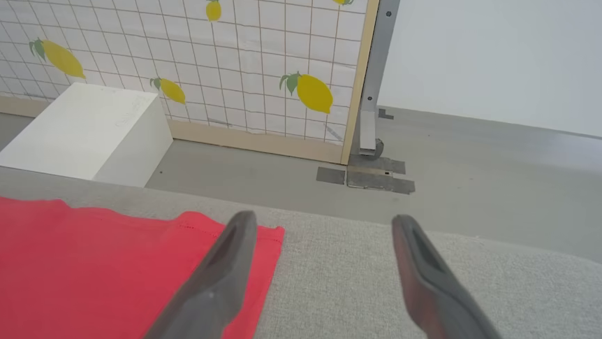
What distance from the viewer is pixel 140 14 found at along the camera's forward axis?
715 mm

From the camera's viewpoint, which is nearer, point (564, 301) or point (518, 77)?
point (564, 301)

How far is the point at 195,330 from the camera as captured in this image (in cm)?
6.7

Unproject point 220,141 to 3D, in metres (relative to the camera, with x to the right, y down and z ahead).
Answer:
(-0.213, -0.075, 0.934)

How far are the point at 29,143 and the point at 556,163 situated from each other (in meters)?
1.337

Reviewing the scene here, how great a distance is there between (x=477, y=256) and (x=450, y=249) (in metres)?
0.026

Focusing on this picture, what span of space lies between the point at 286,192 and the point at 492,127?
634 millimetres

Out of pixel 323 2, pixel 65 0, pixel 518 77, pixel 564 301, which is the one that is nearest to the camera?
pixel 564 301

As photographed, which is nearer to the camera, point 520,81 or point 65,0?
point 65,0

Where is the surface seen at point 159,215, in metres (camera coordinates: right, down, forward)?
(-0.140, 0.046, 0.345)

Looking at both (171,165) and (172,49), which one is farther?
(171,165)

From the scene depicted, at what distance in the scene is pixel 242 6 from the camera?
2.198 ft

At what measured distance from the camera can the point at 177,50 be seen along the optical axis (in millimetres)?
759

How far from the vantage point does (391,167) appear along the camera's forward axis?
0.919m

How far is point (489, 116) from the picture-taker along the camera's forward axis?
3.100ft

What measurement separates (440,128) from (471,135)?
0.319 ft

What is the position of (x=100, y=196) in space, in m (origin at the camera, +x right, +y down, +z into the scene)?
(-0.205, 0.027, 0.355)

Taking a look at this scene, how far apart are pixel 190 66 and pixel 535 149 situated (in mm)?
985

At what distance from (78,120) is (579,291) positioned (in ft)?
3.000

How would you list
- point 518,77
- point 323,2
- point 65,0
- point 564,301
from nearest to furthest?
1. point 564,301
2. point 323,2
3. point 65,0
4. point 518,77

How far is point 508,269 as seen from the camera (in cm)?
31.6

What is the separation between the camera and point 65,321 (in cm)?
25.0

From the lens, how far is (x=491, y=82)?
87.8 cm
